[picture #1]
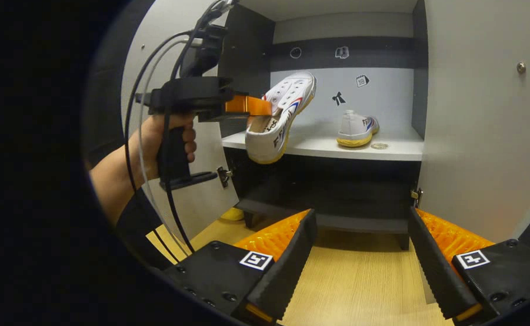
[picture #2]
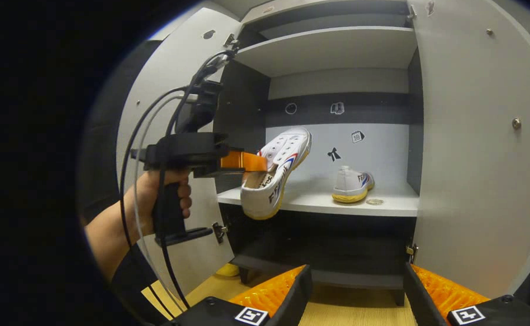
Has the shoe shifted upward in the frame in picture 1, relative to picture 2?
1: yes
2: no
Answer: 1: yes
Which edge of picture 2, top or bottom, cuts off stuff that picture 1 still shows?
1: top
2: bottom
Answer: 2: bottom
